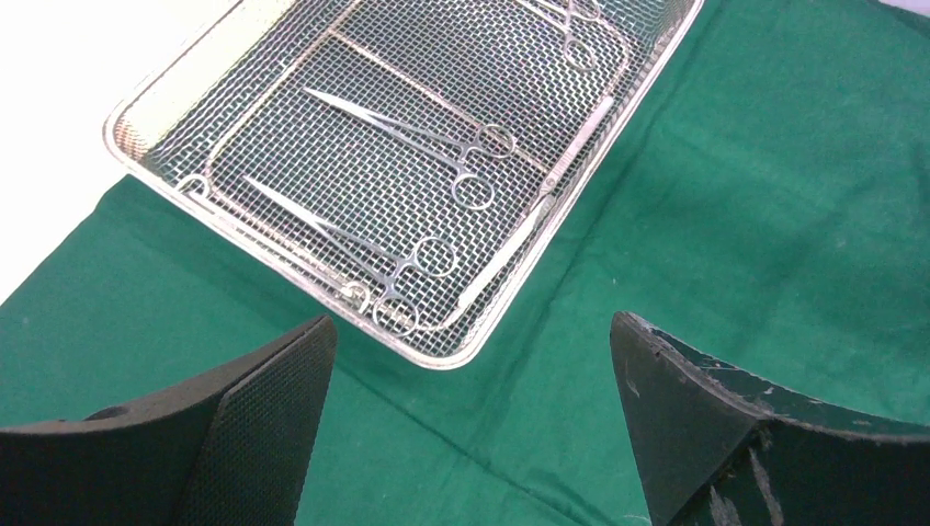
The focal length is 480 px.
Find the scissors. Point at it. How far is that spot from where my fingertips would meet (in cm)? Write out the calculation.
Where the fingertips would meet: at (473, 324), depth: about 14.9 cm
Scissors: at (320, 225), depth: about 32.7 cm
Ahead = object depth - fingertip depth = 32.7 - 14.9 = 17.8 cm
Right of the fingertips: about -10.5 cm
Down from the fingertips: about -4.5 cm
Straight-line distance = sqrt(ahead^2 + right^2 + down^2) = sqrt(17.8^2 + (-10.5)^2 + (-4.5)^2) = 21.2 cm
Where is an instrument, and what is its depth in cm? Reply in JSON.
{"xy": [573, 46], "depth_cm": 39.5}
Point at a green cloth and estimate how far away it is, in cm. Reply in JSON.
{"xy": [744, 232], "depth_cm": 37.2}
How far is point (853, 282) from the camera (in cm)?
37.2
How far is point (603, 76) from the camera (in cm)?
39.2
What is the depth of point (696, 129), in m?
0.392
